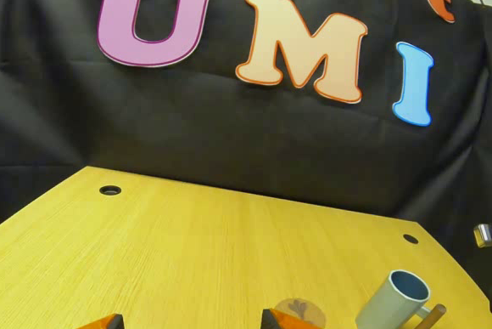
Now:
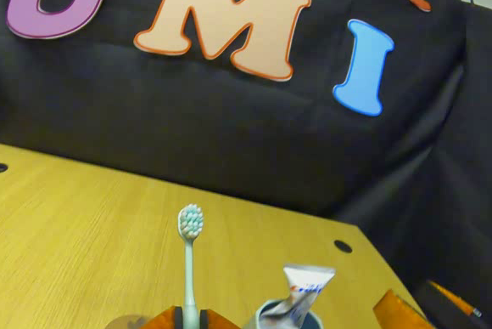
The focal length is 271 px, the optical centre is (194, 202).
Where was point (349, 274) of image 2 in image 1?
[421, 259]
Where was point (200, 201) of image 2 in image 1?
[295, 210]
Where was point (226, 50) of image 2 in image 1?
[310, 79]
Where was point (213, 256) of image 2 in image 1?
[323, 252]
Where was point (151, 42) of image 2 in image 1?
[250, 73]
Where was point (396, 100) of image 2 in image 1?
[440, 109]
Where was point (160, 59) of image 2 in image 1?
[257, 88]
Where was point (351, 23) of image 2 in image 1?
[399, 45]
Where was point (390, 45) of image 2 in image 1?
[431, 61]
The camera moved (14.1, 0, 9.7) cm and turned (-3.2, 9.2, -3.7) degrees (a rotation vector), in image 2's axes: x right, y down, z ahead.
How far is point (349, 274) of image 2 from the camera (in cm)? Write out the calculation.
In image 1: (421, 259)
Lens distortion: too large to triangulate
Depth ~ 47.9 cm
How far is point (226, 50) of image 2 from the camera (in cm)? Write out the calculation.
In image 1: (310, 79)
Lens distortion: too large to triangulate
Depth ~ 47.5 cm
